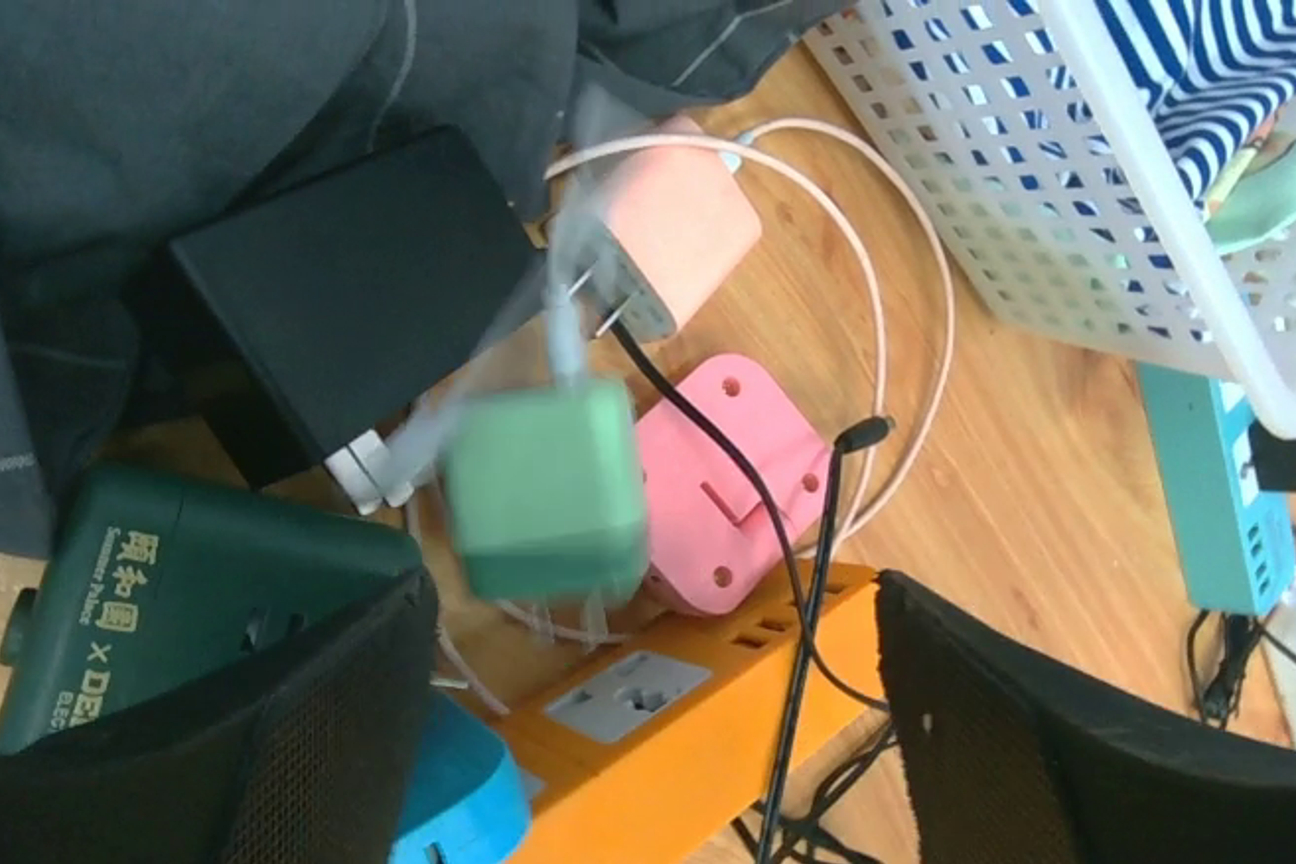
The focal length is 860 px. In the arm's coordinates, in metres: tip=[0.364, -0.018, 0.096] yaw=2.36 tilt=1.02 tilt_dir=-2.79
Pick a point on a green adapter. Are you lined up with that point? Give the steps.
Green adapter: at (541, 454)
Spot straight below the gripper: (539, 566)
Error right in the image: about -0.001 m
Error up in the image: about 0.024 m
Image right, in the arm's axes = (cos(yaw), sin(yaw)) = (cos(2.36), sin(2.36)) = (-0.710, 0.704)
Image up, in the arm's axes = (-sin(yaw), cos(yaw)) = (-0.704, -0.710)
Move = error right * image right + error up * image up = -0.001 * (-0.710, 0.704) + 0.024 * (-0.704, -0.710) = (-0.016, -0.018) m
Goal = tip + move = (0.364, -0.018) + (-0.016, -0.018) = (0.348, -0.036) m
Length of the move = sqrt((-0.016)^2 + (-0.018)^2) = 0.024 m
Lined up (within 0.02 m)? 0.024 >= 0.02, so no
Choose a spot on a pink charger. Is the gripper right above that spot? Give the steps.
Pink charger: at (715, 551)
Spot straight below the gripper: (539, 566)
Error right in the image: about 0.058 m
Error up in the image: about 0.001 m
Image right, in the arm's axes = (cos(yaw), sin(yaw)) = (cos(2.36), sin(2.36)) = (-0.710, 0.704)
Image up, in the arm's axes = (-sin(yaw), cos(yaw)) = (-0.704, -0.710)
Move = error right * image right + error up * image up = 0.058 * (-0.710, 0.704) + 0.001 * (-0.704, -0.710) = (-0.042, 0.040) m
Goal = tip + move = (0.364, -0.018) + (-0.042, 0.040) = (0.322, 0.022) m
Length of the move = sqrt((-0.042)^2 + 0.040^2) = 0.058 m
Lined up (within 0.02 m)? 0.058 >= 0.02, so no
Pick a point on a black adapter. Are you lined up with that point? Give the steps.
Black adapter: at (332, 296)
Spot straight below the gripper: (539, 566)
Error right in the image: about -0.048 m
Error up in the image: about 0.051 m
Image right, in the arm's axes = (cos(yaw), sin(yaw)) = (cos(2.36), sin(2.36)) = (-0.710, 0.704)
Image up, in the arm's axes = (-sin(yaw), cos(yaw)) = (-0.704, -0.710)
Move = error right * image right + error up * image up = -0.048 * (-0.710, 0.704) + 0.051 * (-0.704, -0.710) = (-0.002, -0.070) m
Goal = tip + move = (0.364, -0.018) + (-0.002, -0.070) = (0.362, -0.088) m
Length of the move = sqrt((-0.002)^2 + (-0.070)^2) = 0.070 m
Lined up (within 0.02 m)? 0.070 >= 0.02, so no
